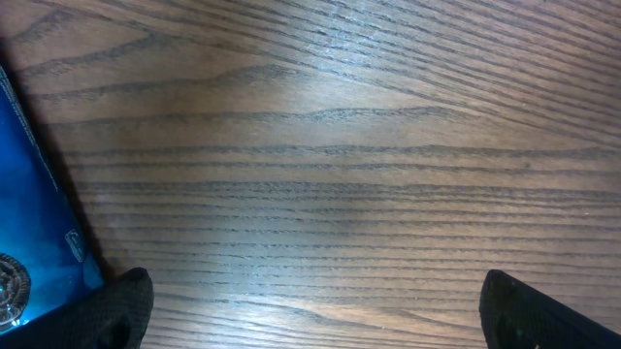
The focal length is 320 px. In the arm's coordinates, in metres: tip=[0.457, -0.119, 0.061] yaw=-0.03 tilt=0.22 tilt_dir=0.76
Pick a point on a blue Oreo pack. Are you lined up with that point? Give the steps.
Blue Oreo pack: pixel (49, 266)
Where the gripper would land: (290, 203)
Offset right in the picture ~ -0.098 m
Offset up in the picture ~ -0.012 m
Picture right, in the arm's axes = (cos(yaw), sin(yaw)) = (cos(-0.03), sin(-0.03)) = (1.000, -0.030)
Picture up, in the arm's axes = (-sin(yaw), cos(yaw)) = (0.030, 1.000)
Move = offset right * picture right + offset up * picture up = -0.098 * (1.000, -0.030) + (-0.012) * (0.030, 1.000) = (-0.098, -0.009) m
Goal = tip + move = (0.457, -0.119) + (-0.098, -0.009) = (0.359, -0.128) m
Length of the move = sqrt((-0.098)**2 + (-0.009)**2) = 0.098 m
Lined up (within 0.02 m)? 0.098 >= 0.02, so no
